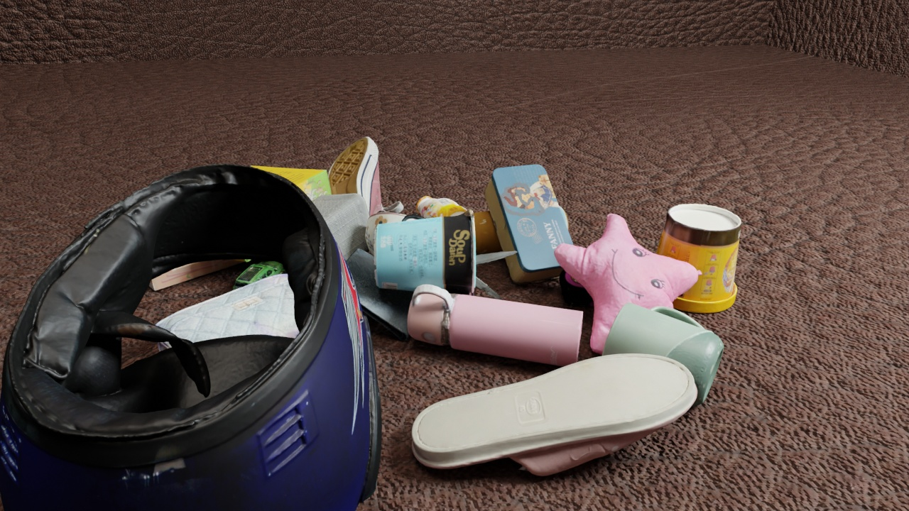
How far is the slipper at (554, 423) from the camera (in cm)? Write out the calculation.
Opposite edges: (416, 459), (694, 382)
True size across the view ≈ 27.4 cm
Size in pixels = √((694 - 416)² + (459 - 382)²) = 288 px
Focal length ≈ 650 px
Distance = focal length × true size / size in pixels = 650 × 27.4 / 288 = 61.8 cm
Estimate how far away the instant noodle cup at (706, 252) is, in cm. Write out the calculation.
Opposite edges: (698, 204), (698, 312)
True size across the view ≈ 14.6 cm
Size in pixels = 312 - 204 = 108 px
Distance = focal length × true size / size in pixels = 650 × 14.6 / 108 = 87.9 cm
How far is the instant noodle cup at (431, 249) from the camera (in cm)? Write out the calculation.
Opposite edges: (374, 253), (476, 253)
True size across the view ≈ 12.4 cm
Size in pixels = 476 - 374 = 102 px
Distance = focal length × true size / size in pixels = 650 × 12.4 / 102 = 79.0 cm
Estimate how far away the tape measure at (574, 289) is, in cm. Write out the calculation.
Opposite edges: (559, 278), (591, 306)
True size across the view ≈ 5.7 cm
Size in pixels = √((591 - 559)² + (306 - 278)²) = 43 px
Distance = focal length × true size / size in pixels = 650 × 5.7 / 43 = 86.2 cm
